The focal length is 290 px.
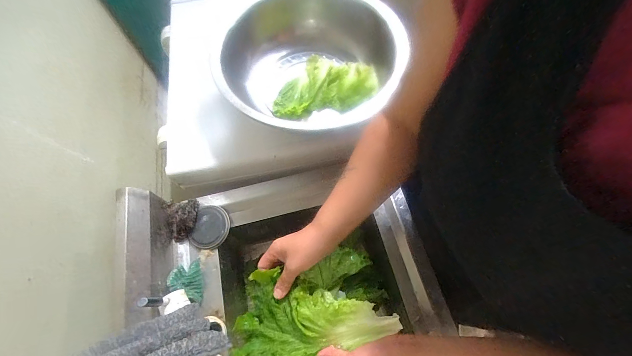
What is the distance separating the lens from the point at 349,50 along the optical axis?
67.7 centimetres

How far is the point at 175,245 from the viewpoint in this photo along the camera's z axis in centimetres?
56.8

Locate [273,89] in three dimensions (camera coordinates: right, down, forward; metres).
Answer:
(-0.102, -0.213, 0.688)

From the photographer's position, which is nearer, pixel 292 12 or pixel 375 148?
pixel 375 148

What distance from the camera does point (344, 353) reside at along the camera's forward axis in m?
0.393

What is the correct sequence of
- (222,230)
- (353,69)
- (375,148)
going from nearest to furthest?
1. (375,148)
2. (222,230)
3. (353,69)

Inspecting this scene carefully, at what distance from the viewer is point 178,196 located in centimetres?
63.4

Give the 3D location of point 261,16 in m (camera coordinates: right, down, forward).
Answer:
(-0.119, -0.352, 0.624)

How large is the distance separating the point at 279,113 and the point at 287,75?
0.146 m

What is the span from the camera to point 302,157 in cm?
60.4

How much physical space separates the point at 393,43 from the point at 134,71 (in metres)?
0.743

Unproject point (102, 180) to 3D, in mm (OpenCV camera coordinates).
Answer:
(-452, 6, 605)

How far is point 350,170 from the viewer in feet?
1.387

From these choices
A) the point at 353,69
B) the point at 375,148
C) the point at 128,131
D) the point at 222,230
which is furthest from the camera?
the point at 128,131

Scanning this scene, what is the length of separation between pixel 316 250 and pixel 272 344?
0.154m

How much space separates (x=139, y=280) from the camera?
1.466 feet

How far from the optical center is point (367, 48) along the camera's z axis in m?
0.678

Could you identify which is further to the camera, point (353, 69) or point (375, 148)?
point (353, 69)

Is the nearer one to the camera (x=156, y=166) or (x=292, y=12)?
(x=292, y=12)

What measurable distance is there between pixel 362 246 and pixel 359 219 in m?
0.249

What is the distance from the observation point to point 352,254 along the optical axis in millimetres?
661

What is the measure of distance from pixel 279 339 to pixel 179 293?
176mm

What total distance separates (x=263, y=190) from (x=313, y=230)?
21.9 cm
